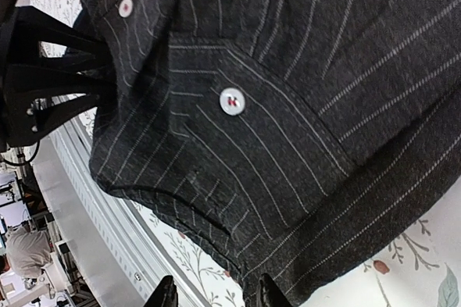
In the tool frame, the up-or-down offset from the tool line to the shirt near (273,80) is 7 centimeters up.
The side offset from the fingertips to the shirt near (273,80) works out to 2 centimeters right.
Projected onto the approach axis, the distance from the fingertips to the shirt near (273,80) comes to 3 centimeters.
